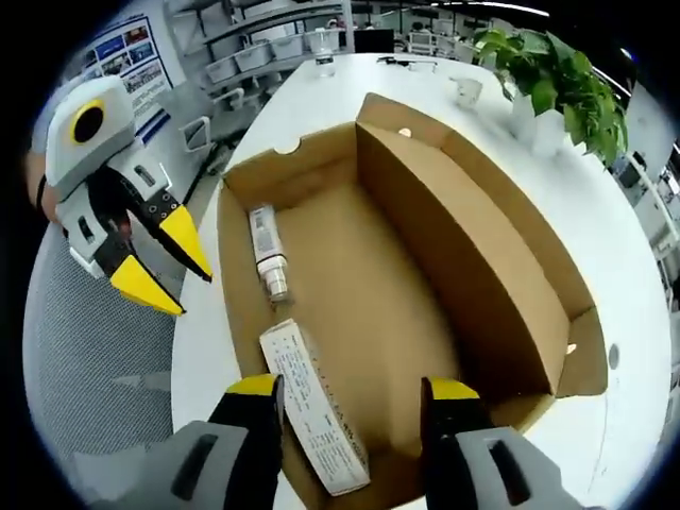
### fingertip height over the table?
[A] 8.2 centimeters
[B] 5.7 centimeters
B

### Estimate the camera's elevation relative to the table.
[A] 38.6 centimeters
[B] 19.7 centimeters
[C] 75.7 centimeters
B

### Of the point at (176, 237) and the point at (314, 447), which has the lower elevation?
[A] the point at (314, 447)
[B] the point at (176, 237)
A

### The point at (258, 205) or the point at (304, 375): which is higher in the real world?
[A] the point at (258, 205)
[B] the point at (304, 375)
B

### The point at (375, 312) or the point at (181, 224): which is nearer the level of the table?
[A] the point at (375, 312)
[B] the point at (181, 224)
A

